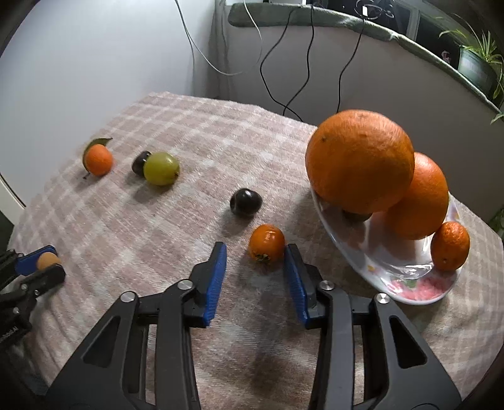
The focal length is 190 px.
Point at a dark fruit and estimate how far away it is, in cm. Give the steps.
Location: (245, 202)
Edge pixels: (231, 197), (259, 209)
Size in pixels = √((259 − 231)² + (209 − 197)²) = 30 px
Physical size ≈ 2.3 cm
Distance = focal length × physical size ÷ size in pixels = 190 × 2.3 ÷ 30 = 14.6 cm
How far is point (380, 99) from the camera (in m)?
0.360
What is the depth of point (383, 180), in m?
0.080
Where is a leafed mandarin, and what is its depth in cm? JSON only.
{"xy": [99, 159], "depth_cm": 16.1}
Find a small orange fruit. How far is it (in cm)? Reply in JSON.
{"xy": [266, 243], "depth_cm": 11.4}
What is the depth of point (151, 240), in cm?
13.6
